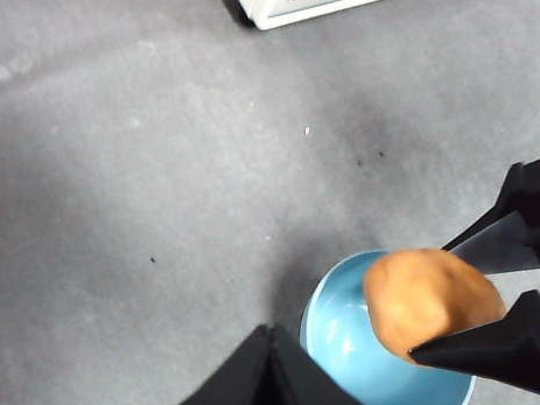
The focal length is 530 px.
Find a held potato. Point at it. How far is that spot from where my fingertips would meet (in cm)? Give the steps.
Where the fingertips would meet: pixel (273, 362), depth ≈ 12.3 cm
Held potato: pixel (429, 298), depth ≈ 26.8 cm
Ahead = object depth − fingertip depth = 26.8 − 12.3 = 14.5 cm
Right of the fingertips ≈ 8.0 cm
Down from the fingertips ≈ 0.2 cm
Distance = √(ahead² + right² + down²) = √(14.5² + 8.0² + 0.2²) = 16.6 cm
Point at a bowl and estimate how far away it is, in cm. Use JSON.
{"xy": [353, 353], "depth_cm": 38.2}
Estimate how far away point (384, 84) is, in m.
0.48
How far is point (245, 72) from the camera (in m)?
0.43
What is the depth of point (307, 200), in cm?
41.4
